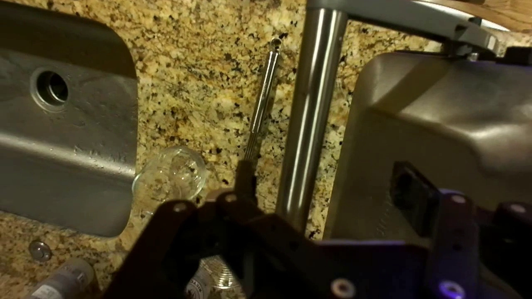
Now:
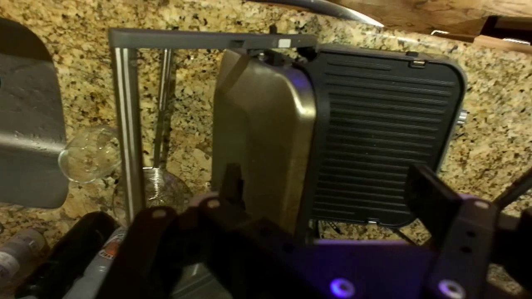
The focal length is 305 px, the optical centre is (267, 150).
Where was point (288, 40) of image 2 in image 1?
[494, 40]
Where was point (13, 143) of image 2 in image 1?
[71, 158]
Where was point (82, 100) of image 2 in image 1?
[161, 115]
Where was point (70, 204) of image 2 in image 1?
[129, 234]
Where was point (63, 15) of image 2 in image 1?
[155, 17]
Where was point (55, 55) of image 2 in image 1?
[138, 62]
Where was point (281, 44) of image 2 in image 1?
[489, 44]
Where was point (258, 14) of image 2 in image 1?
hidden
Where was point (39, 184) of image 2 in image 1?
[95, 207]
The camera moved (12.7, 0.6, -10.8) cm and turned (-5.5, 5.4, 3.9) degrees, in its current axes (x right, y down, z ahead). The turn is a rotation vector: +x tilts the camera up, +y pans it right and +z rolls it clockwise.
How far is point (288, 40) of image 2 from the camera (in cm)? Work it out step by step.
Match in image 1: (494, 40)
Lens distortion: small
With the camera's turn undone = (494, 40) rotated by (5.5, -5.4, -3.9) degrees = (452, 0)
Disparity in x = 452 - 288 = 164 px
Pixels from centre = 452 - 267 = 185 px
Depth = (focal length · move right - pixels from centre · move ahead) / disparity = (305 · 12.7 - 185 · (-10.8)) / 164 = (3873.5 - (-1998)) / 164 = 5871.5 / 164 = 35.8 cm
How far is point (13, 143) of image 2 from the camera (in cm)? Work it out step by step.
Match in image 1: (71, 158)
Lens distortion: small
With the camera's turn undone = (71, 158) rotated by (5.5, -5.4, -3.9) degrees = (28, 144)
Disparity in x = 28 - 13 = 15 px
Pixels from centre = 28 - 267 = -239 px
Depth = (focal length · move right - pixels from centre · move ahead) / disparity = (305 · 12.7 - (-239) · (-10.8)) / 15 = (3873.5 - 2581.2) / 15 = 1292.3 / 15 = 86.2 cm
